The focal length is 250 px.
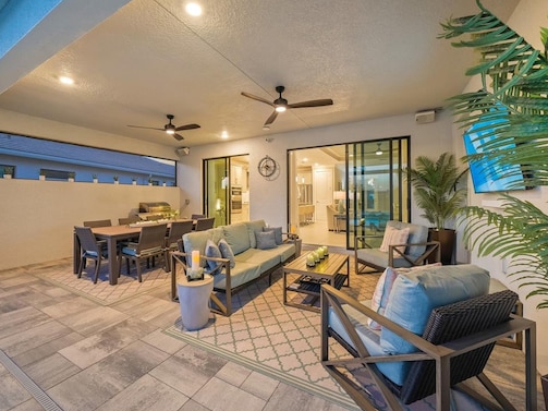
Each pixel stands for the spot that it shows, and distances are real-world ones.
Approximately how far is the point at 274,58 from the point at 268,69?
25cm

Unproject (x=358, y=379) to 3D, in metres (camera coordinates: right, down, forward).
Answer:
(0.61, 1.26, 1.89)

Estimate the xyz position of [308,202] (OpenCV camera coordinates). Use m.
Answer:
(1.50, -0.19, 11.11)

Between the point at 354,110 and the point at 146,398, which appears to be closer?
the point at 146,398

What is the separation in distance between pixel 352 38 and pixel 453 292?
2.43m

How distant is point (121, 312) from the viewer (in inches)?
111

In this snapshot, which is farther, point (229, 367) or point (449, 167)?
point (449, 167)

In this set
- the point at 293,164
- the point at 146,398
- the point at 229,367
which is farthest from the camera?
the point at 293,164

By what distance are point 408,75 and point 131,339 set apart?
4.46m

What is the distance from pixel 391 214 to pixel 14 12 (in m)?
6.08

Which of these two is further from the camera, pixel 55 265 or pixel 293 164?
pixel 293 164

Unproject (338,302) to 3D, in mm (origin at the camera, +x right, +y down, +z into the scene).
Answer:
(443, 672, 1798)

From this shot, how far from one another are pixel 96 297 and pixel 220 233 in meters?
1.80

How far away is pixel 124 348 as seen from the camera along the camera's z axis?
7.10 ft

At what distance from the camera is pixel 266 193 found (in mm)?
6512

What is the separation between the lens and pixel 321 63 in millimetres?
2959

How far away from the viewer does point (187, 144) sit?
284 inches

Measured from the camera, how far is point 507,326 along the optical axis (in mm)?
1432

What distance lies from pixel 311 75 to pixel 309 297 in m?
2.90

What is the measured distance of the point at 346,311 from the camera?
2053mm

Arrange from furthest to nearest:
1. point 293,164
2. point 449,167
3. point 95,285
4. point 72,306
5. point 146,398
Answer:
point 293,164 > point 449,167 > point 95,285 > point 72,306 > point 146,398

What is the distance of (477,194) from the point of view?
146 inches

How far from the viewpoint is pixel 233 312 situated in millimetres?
2898
